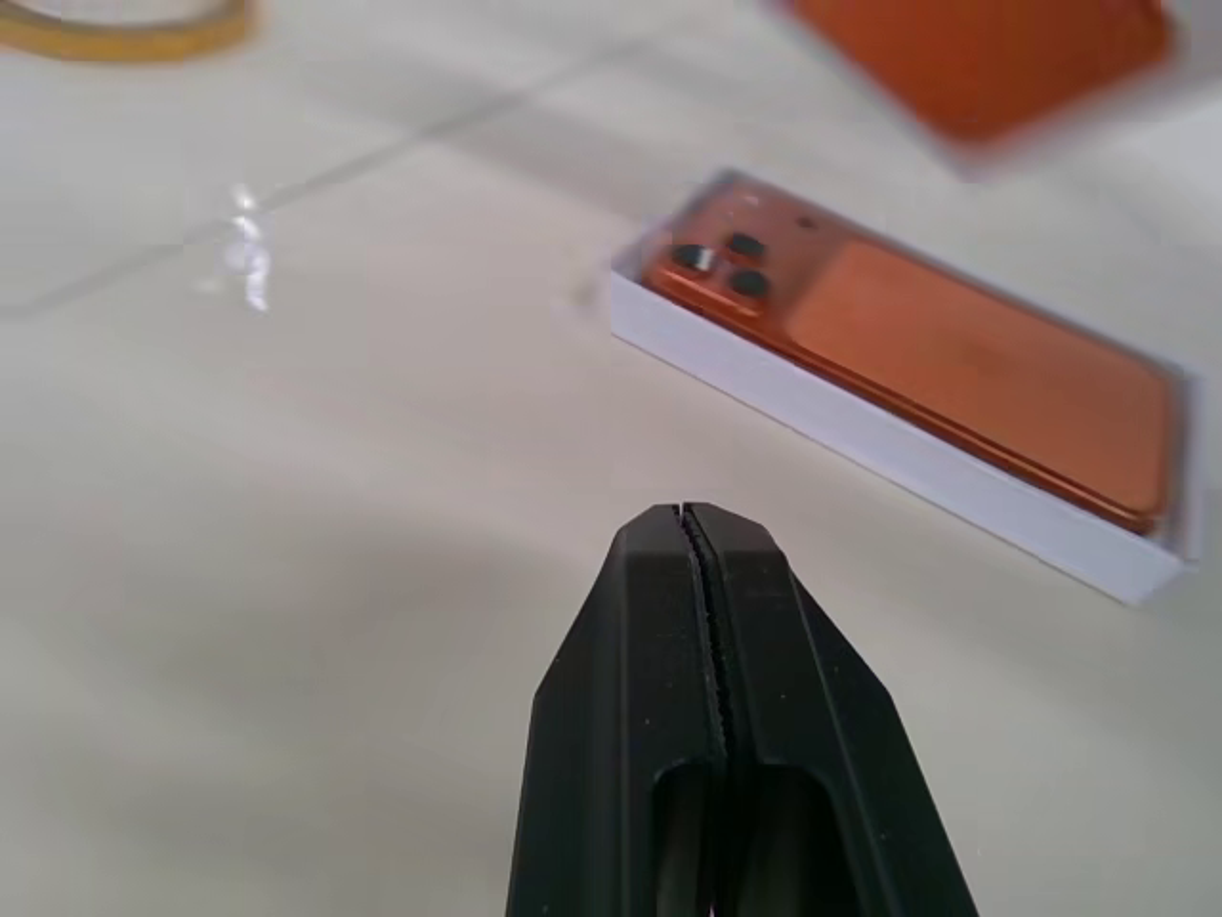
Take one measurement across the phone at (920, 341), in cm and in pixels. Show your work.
Actual span ≈ 15.4 cm
Edges: (676, 225), (1171, 461)
Span in the image = √((1171 − 676)² + (461 − 225)²) = 548 px
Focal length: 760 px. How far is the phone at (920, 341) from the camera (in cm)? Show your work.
Distance from the camera = focal length × actual span ÷ span in the image = 760 × 15.4 ÷ 548 = 21.4 cm
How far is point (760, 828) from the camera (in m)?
0.06
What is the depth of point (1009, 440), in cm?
19.6
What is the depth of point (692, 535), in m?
0.08
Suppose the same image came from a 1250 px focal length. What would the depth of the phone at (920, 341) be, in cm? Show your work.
Distance from the camera = focal length × actual span ÷ span in the image = 1250 × 15.4 ÷ 548 = 35.1 cm
